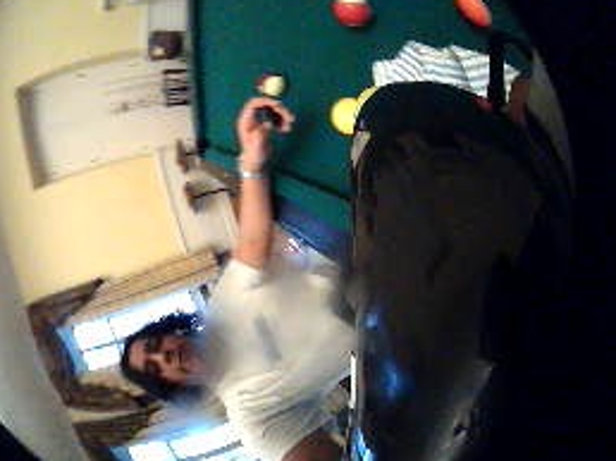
Question: Find the difference in distance from the camera, point [149, 261] versus point [220, 323]. Tell me briefly.
Answer: Relative to the camera, point [149, 261] is deeper than point [220, 323] by 1.37 metres.

Question: What distance is there between point [249, 108] and point [103, 197]? Tell me briefly.
Answer: The Euclidean distance from point [249, 108] to point [103, 197] measures 2.57 metres.

Question: Which is at a greater distance from the camera, point [297, 314] or point [249, 108]? Tell me briefly.
Answer: Of point [297, 314] and point [249, 108], the more distant from the viewpoint is point [297, 314].

Question: How far off is point [103, 197] from whoever took this picture? Tell me briefly.
Answer: Point [103, 197] is at a depth of 1.32 metres.

Question: Work out how far point [175, 168] is from the camera's viewpoint. Tell me briefly.
Answer: Point [175, 168] sits 1.97 metres from the camera.

